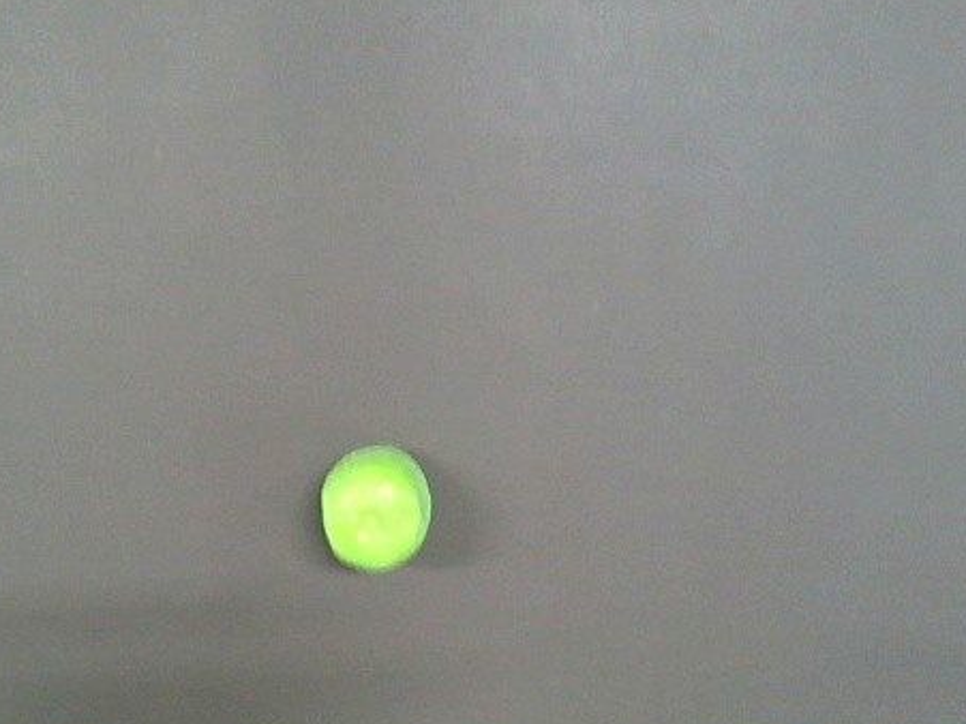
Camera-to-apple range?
Approximately 0.504 meters.

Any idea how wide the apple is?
Approximately 0.070 meters.

